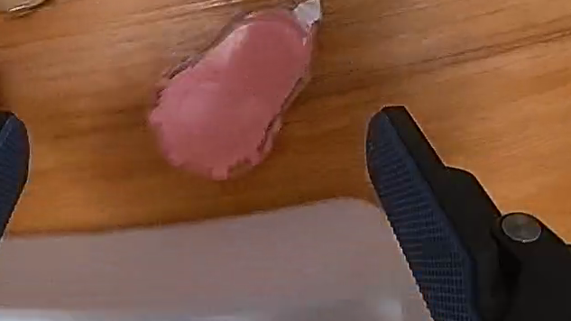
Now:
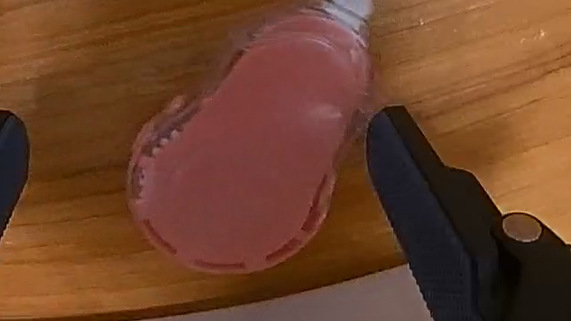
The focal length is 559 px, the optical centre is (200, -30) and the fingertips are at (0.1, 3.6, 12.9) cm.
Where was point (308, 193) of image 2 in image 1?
[262, 128]
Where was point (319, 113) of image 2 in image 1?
[274, 75]
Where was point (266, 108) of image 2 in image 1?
[238, 69]
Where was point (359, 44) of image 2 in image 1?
[308, 34]
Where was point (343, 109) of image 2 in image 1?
[290, 75]
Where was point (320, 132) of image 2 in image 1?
[273, 87]
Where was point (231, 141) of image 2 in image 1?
[215, 83]
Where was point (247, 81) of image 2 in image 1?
[227, 51]
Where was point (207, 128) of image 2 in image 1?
[200, 81]
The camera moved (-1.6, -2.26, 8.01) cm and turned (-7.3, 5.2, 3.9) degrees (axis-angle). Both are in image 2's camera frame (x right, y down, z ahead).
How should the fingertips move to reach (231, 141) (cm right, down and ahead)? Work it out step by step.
Same point in image 1: (215, 83)
Lens distortion: small
Corrected for the turn = (215, 83) rotated by (7.3, -5.2, -3.9) degrees = (169, 11)
Disparity in y = 11 - 141 = -130 px
Pixels from centre = 11 - (-30) = 41 px
Depth = (focal length * move down - pixels from centre * move ahead) / disparity = (559 * (-2.26) - 41 * 8.01) / (-130) = (-1263.34 - 328.41) / (-130) = -1591.75 / (-130) = 12.2 cm
Right of the camera: about 0.7 cm
Down from the camera: about 3.9 cm
From the fingertips = (right, down, depth) - fingertips = (0.7, 3.9, 12.2) - (0.1, 3.6, 12.9) = (0.6, 0.3, -0.7) cm
Between the fingers? yes
